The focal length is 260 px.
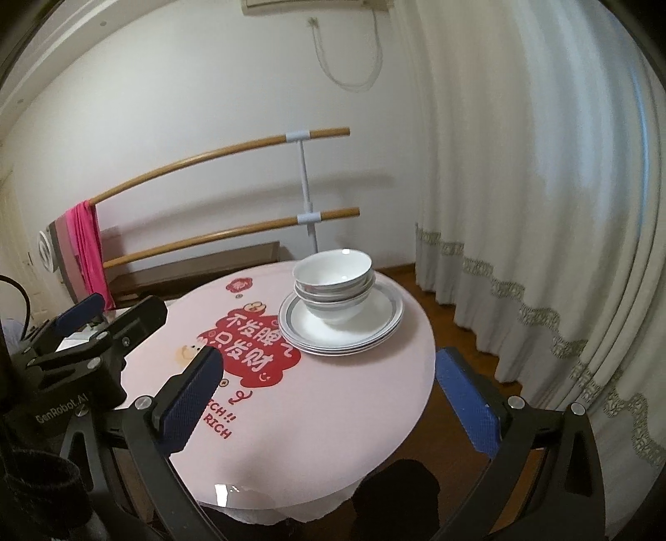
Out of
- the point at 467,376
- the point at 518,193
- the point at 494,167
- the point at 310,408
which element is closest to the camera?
the point at 467,376

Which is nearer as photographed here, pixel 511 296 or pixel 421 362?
pixel 421 362

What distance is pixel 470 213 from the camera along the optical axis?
3.421ft

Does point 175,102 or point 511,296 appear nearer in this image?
point 511,296

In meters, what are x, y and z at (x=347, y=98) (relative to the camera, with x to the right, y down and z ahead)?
(0.130, -1.157, 1.412)

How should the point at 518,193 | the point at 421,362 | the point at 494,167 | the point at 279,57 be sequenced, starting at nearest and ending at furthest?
the point at 421,362 → the point at 518,193 → the point at 494,167 → the point at 279,57

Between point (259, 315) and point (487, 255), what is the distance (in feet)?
3.42

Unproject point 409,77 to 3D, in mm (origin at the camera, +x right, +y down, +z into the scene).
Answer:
(517, -1239, 1216)

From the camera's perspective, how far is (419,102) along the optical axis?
1146 mm

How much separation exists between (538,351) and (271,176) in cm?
174.2

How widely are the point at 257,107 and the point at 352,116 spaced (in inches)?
24.67

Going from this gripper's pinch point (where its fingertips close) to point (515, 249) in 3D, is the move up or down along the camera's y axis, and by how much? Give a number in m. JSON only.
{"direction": "up", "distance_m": 0.130}

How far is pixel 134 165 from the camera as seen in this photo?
1329 mm

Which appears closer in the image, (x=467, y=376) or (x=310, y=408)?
(x=467, y=376)

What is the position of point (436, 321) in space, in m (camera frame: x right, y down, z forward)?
(0.632, 0.280, 1.384)

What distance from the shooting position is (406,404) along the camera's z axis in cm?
27.5

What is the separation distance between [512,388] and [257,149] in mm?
1950

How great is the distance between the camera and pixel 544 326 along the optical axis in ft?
2.26

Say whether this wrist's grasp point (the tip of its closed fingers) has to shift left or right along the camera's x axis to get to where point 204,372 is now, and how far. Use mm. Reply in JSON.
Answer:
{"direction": "left", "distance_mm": 54}

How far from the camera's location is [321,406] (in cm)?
28.9

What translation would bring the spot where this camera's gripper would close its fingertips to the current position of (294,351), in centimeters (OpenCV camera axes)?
(-5.3, 8.4, 25.7)

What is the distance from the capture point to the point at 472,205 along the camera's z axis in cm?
101.9

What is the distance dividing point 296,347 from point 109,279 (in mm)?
2106

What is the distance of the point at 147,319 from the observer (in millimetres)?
105

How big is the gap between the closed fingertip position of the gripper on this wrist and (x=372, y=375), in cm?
22.5

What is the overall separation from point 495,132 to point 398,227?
114.5 centimetres

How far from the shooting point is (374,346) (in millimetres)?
335
